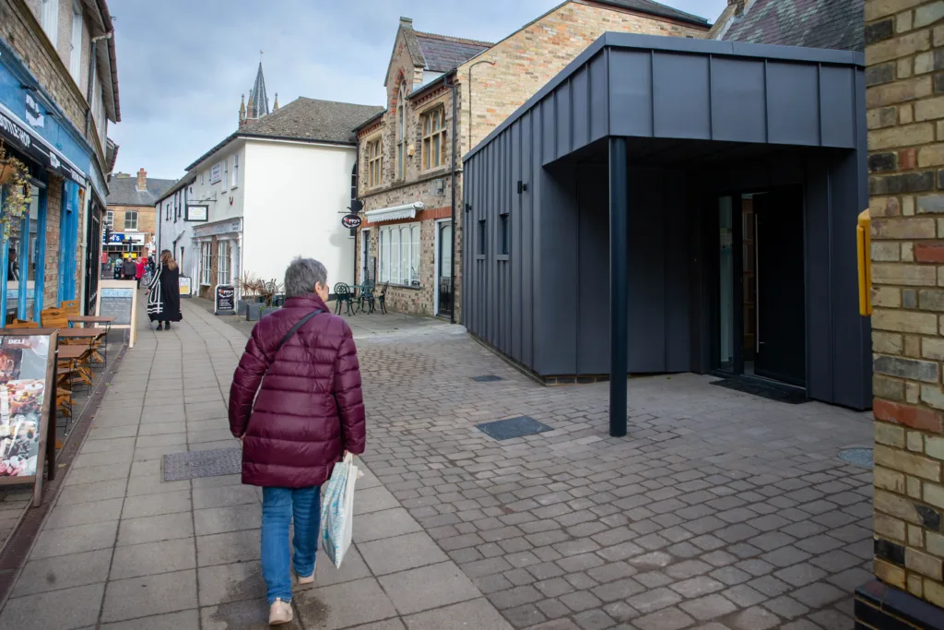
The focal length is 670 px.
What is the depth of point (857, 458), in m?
5.477
